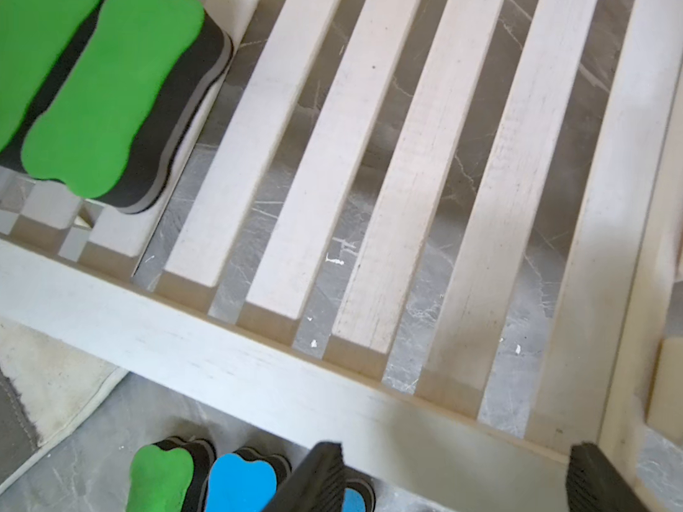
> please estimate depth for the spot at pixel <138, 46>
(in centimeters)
about 15.5 centimeters
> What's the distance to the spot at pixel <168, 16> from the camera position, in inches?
about 6.1 inches
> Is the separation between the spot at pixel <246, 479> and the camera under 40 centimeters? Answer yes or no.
yes
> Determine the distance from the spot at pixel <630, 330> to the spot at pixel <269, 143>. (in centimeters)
about 13.0 centimeters
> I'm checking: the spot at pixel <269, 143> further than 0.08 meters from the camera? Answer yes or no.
yes
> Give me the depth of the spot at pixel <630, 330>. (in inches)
about 4.1 inches
